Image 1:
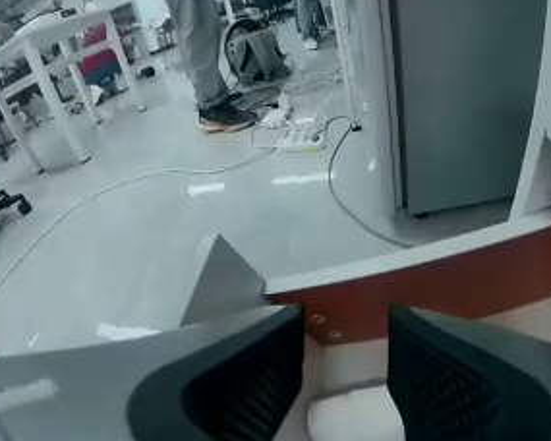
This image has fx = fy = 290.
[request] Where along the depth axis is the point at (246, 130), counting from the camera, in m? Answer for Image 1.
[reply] 1.29 m
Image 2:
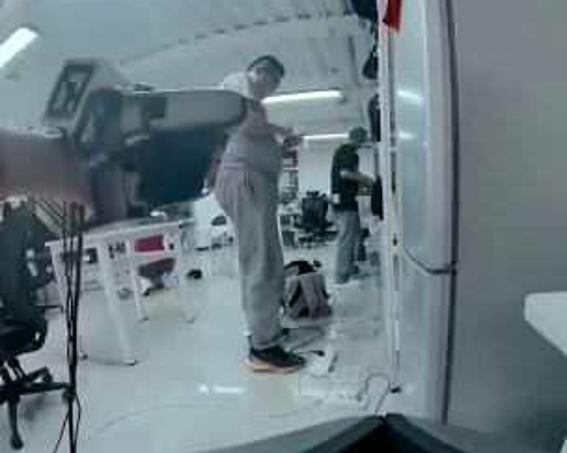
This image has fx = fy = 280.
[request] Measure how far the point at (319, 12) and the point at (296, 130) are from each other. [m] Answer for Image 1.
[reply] 1.91 m
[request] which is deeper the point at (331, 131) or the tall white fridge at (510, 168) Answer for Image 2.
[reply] The point at (331, 131)
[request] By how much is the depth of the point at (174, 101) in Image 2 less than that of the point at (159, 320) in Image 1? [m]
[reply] 0.43 m
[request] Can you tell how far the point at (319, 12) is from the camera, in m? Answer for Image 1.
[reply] 2.25 m
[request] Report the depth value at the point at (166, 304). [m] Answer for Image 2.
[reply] 2.91 m
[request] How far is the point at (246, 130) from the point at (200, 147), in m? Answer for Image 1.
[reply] 0.22 m
